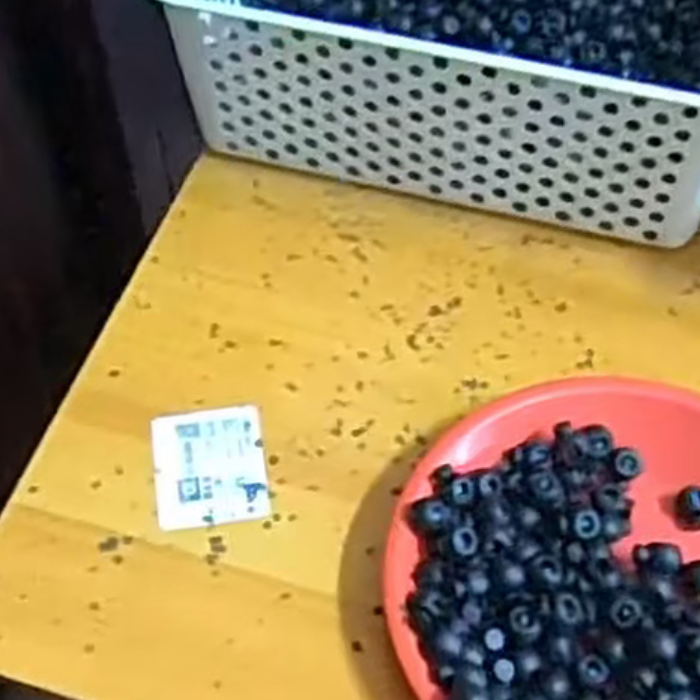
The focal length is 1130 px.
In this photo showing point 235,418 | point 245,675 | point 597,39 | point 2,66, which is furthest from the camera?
point 2,66

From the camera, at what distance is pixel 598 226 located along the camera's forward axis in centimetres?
58.5

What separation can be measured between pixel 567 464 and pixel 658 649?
9.2 centimetres

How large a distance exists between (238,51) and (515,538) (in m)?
0.27

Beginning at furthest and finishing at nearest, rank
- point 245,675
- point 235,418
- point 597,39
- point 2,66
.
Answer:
point 2,66 > point 597,39 > point 235,418 > point 245,675

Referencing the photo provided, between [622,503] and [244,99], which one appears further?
[244,99]

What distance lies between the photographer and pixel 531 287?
1.894 feet

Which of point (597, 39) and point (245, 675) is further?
point (597, 39)

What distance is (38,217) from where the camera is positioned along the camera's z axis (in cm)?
77.3

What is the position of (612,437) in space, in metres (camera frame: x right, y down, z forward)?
(0.118, 0.040, 0.507)

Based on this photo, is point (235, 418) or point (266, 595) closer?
point (266, 595)

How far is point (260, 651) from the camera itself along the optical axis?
47.0cm

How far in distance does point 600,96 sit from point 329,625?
0.859 feet

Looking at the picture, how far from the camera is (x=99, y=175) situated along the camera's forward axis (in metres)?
0.79

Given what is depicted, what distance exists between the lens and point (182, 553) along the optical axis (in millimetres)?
494

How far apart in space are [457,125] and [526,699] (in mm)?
272

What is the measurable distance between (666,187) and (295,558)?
250 millimetres

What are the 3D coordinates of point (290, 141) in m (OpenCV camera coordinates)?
(-0.031, -0.108, 0.602)

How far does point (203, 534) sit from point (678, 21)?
0.37 m

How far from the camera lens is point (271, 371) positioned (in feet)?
1.80

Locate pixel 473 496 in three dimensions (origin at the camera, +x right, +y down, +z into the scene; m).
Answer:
(0.053, 0.063, 0.479)

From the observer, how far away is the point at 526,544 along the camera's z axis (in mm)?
471

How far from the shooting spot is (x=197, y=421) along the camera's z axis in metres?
0.53
